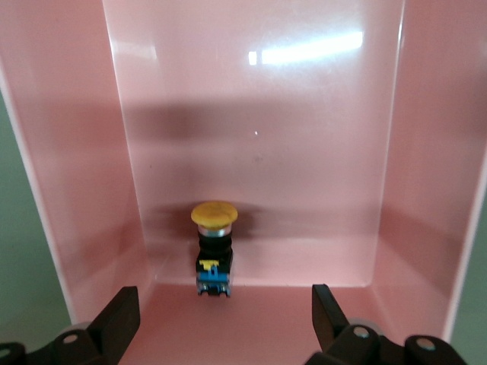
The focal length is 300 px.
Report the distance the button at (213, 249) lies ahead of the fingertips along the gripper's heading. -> about 3.2 inches
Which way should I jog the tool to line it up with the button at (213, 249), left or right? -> left
